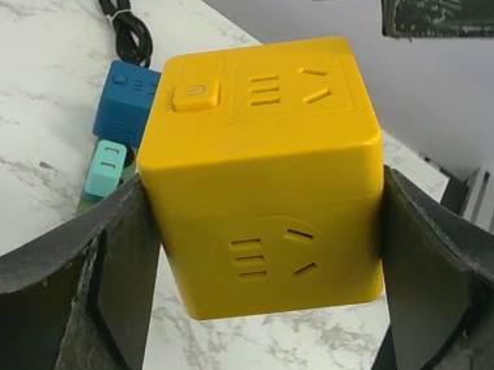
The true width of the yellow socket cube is 5.7 centimetres.
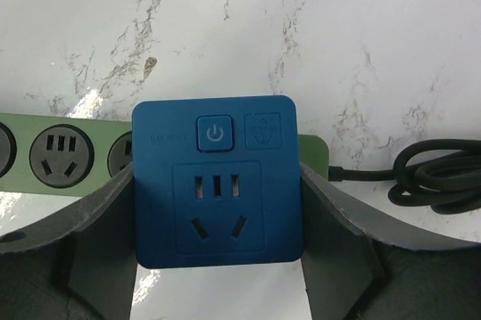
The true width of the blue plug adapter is 5.7 centimetres.
